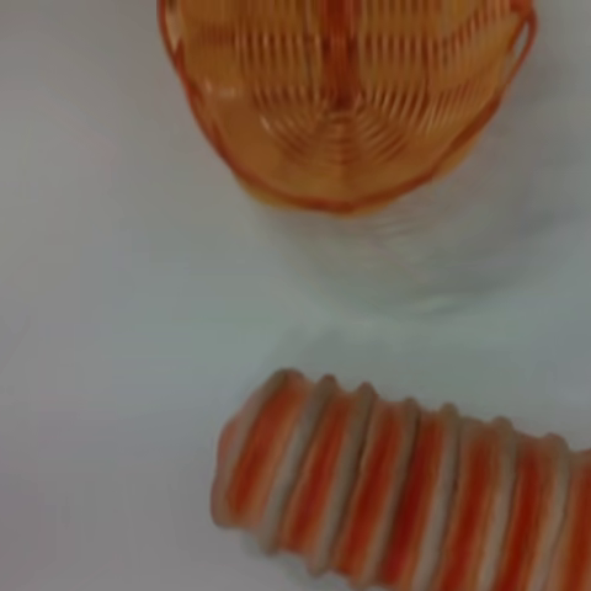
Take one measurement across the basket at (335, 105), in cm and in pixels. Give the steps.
Real size ≈ 10.3 cm
Edges: (191, 107), (496, 107)
Size in pixels = 496 − 191 = 305 px
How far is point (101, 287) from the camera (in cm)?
27.6
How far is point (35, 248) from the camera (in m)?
0.279
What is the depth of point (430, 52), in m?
0.293
